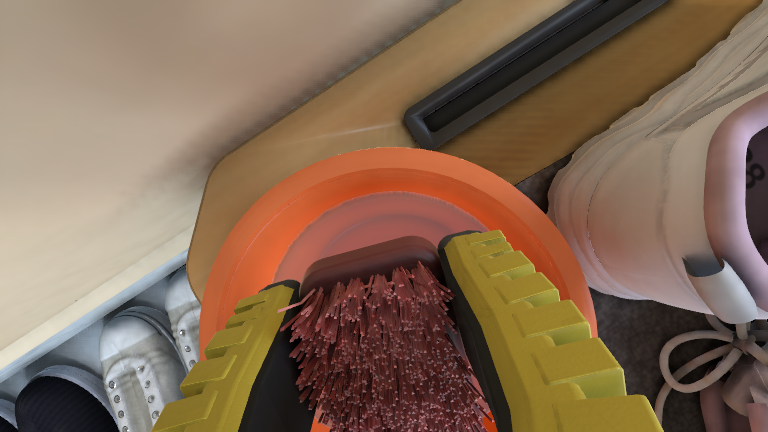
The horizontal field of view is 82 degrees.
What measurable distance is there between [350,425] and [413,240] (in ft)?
0.175

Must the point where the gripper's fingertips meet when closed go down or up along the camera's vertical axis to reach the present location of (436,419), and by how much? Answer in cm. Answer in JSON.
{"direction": "down", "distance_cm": 2.6}

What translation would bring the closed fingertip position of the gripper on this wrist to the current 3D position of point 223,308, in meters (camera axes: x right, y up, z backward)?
(-0.067, -0.012, -0.050)

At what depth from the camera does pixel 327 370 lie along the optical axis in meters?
0.113

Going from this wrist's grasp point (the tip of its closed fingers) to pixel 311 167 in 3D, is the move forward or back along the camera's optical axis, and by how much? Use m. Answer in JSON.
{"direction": "forward", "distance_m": 0.041}

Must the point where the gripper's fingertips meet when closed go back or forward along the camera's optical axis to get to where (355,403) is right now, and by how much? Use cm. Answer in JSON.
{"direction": "back", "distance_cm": 2.5}

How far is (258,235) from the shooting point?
185mm

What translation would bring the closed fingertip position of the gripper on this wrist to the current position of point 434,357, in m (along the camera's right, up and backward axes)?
(0.014, -0.009, 0.024)

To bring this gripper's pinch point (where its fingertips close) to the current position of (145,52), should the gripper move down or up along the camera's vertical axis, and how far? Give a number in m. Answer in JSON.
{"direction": "up", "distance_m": 0.077}

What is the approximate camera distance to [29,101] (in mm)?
122

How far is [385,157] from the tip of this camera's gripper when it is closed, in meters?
0.063

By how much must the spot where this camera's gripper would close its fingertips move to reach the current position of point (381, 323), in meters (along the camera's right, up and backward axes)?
(0.001, 0.000, 0.023)

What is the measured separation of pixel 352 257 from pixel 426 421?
1.95 inches

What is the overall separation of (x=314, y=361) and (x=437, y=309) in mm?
35

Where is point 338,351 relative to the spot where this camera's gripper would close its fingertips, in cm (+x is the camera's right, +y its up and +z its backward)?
(-1.1, -0.8, 2.2)

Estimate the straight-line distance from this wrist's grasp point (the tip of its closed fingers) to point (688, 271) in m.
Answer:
0.097

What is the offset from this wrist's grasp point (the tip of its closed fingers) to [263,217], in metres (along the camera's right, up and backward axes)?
(-0.048, 0.027, -0.044)

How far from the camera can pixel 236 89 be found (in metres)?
0.193

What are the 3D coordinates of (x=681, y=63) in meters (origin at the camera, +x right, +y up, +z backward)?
(0.157, 0.080, -0.234)

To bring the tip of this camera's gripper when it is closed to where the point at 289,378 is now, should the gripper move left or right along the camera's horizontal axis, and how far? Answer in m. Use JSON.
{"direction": "left", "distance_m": 0.022}
